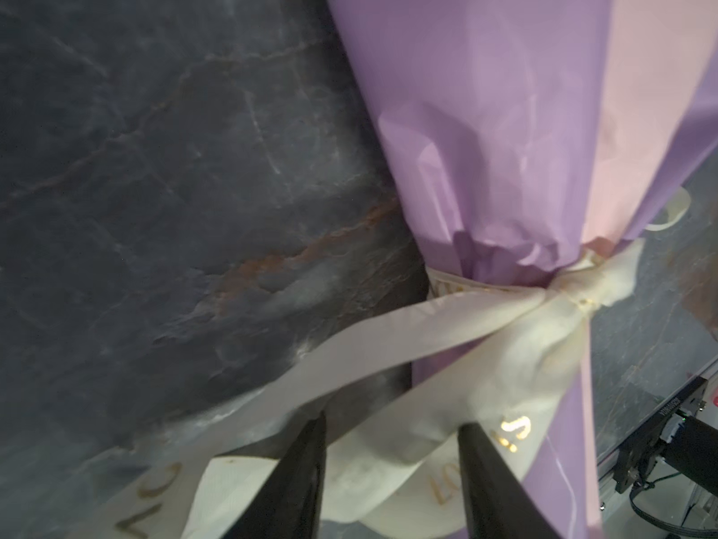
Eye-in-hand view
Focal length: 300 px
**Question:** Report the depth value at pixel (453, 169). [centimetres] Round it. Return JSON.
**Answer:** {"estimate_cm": 8}

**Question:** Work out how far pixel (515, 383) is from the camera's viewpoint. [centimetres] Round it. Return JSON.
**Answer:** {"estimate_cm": 8}

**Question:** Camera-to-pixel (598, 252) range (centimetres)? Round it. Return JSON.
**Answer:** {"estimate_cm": 9}

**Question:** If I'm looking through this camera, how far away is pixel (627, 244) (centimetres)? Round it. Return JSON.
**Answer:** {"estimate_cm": 9}

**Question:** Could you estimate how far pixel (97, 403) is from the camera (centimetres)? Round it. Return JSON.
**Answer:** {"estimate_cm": 9}

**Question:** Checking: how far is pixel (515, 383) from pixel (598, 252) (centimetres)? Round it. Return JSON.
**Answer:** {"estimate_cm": 5}

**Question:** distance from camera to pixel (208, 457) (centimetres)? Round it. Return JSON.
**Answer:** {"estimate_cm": 11}

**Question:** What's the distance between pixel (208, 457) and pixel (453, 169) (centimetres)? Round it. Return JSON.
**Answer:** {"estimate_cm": 12}

